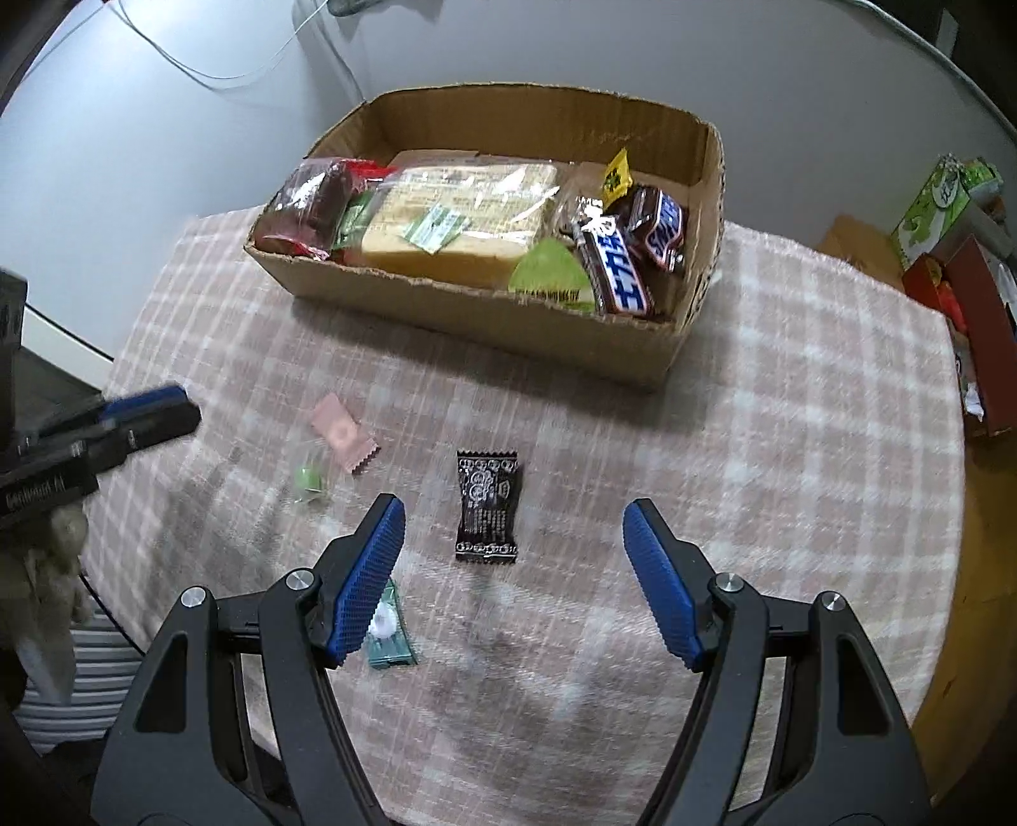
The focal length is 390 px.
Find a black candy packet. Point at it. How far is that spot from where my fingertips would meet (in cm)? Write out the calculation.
Where the fingertips would meet: at (513, 509), depth ≈ 12.9 cm
Black candy packet: at (489, 477), depth ≈ 17.7 cm
Forward = object depth − fingertip depth = 17.7 − 12.9 = 4.8 cm
Right of the fingertips ≈ -1.1 cm
Down from the fingertips ≈ -0.2 cm
Straight-line distance = √(forward² + right² + down²) = √(4.8² + (-1.1)² + (-0.2)²) = 4.9 cm
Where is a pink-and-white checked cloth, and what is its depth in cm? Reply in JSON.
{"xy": [799, 445], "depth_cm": 16.3}
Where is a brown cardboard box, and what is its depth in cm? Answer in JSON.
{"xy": [496, 119], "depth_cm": 22.9}
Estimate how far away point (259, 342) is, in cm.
24.1
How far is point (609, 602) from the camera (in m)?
0.157
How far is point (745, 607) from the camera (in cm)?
6.3
